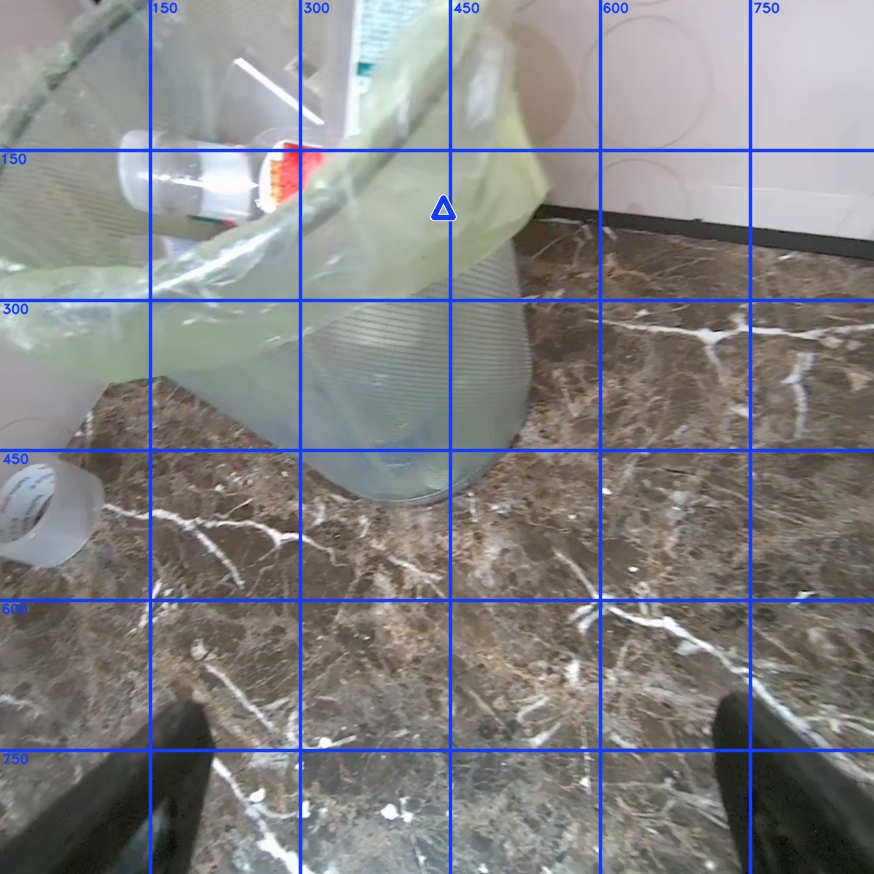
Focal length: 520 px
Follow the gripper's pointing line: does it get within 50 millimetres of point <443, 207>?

No.

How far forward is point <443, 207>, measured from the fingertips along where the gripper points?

160 millimetres.

